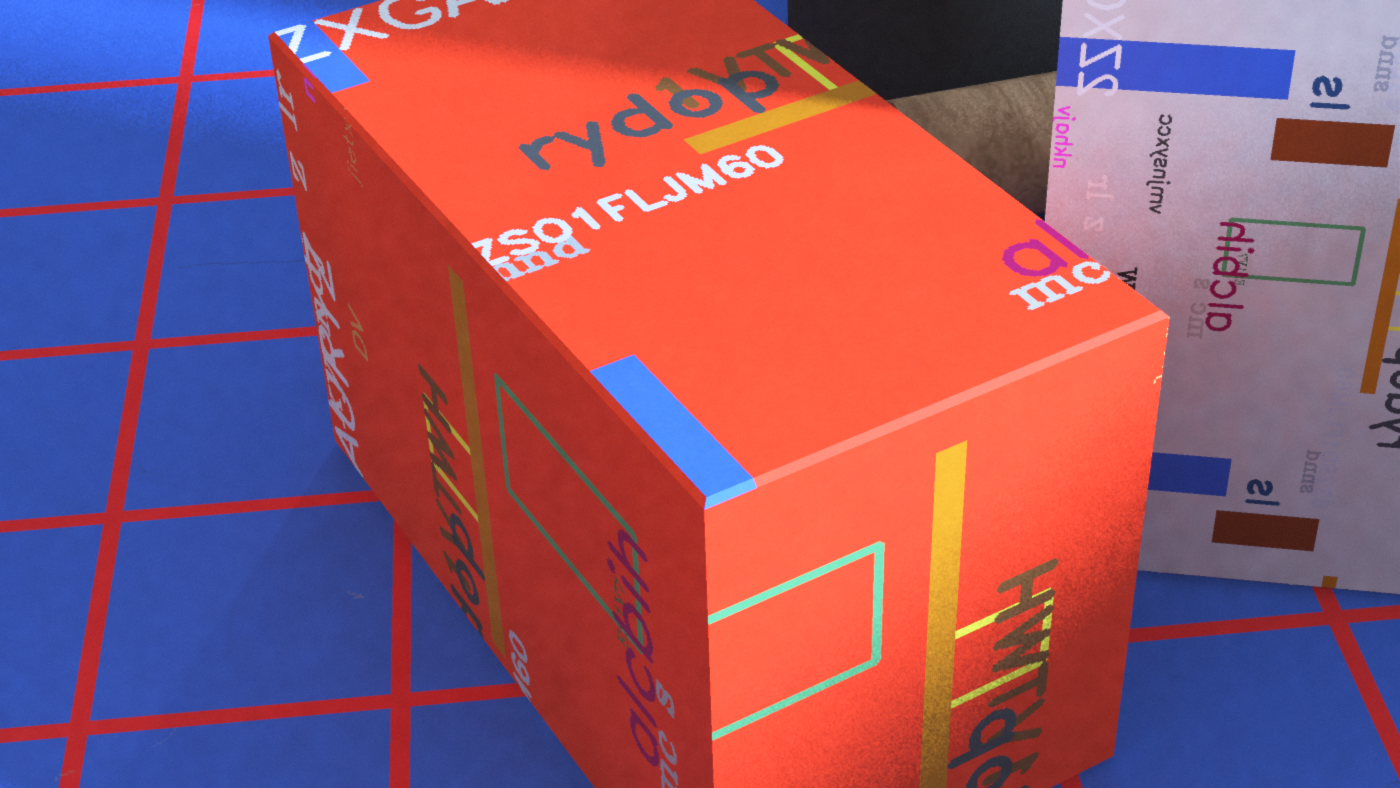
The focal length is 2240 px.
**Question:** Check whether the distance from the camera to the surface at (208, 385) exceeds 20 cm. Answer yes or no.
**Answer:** yes

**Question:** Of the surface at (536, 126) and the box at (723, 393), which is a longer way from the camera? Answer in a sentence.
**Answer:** The more distant is the surface at (536, 126).

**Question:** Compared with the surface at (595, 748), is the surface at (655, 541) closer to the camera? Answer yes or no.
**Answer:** yes

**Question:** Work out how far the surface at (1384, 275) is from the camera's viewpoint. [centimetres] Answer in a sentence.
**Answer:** Its depth is about 29.9 cm.

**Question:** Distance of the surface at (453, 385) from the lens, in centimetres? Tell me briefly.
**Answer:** 30.1 cm or so.

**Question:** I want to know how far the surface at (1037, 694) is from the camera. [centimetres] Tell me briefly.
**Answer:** Maybe 29.1 cm.

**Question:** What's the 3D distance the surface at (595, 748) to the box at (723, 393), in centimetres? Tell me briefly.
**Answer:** Close to 7.0 cm.

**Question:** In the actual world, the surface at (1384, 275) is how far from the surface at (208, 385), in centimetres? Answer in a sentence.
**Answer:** They're about 19.4 cm apart.

